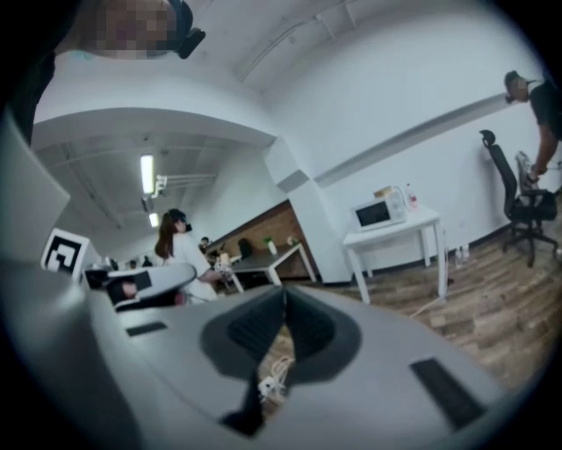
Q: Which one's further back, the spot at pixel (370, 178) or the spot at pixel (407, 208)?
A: spot at pixel (370, 178)
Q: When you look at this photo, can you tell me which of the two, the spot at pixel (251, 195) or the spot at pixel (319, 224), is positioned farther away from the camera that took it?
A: spot at pixel (251, 195)
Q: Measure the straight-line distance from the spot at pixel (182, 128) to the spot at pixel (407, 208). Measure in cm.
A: 209
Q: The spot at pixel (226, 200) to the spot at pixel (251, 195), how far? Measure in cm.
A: 87
